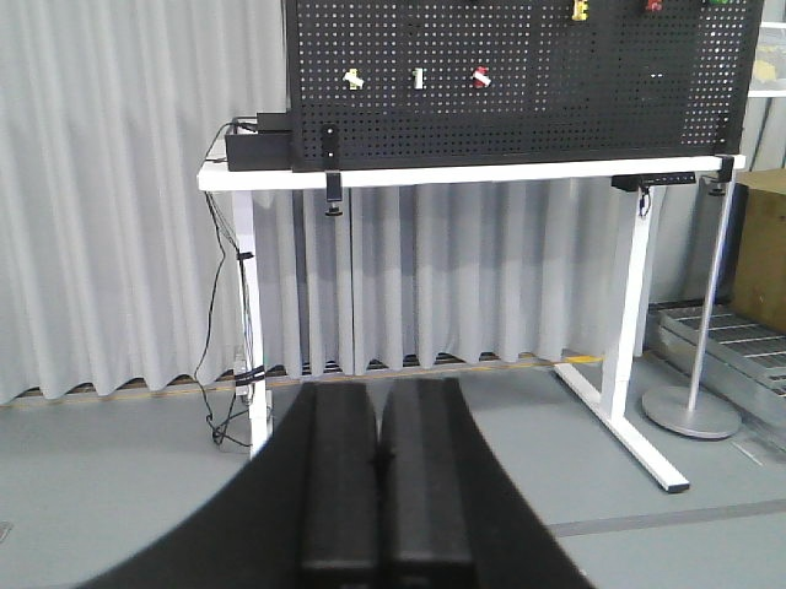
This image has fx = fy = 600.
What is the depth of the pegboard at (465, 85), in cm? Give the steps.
True size ≈ 96.8 cm
Edge pixels: (290, 85), (747, 85)
Size in the image = 747 - 290 = 457 px
Depth = focal length · true size / size in the image = 600 · 96.8 / 457 = 127.1 cm
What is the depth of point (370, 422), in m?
0.099
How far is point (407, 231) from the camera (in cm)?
200.6
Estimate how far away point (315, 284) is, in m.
1.982
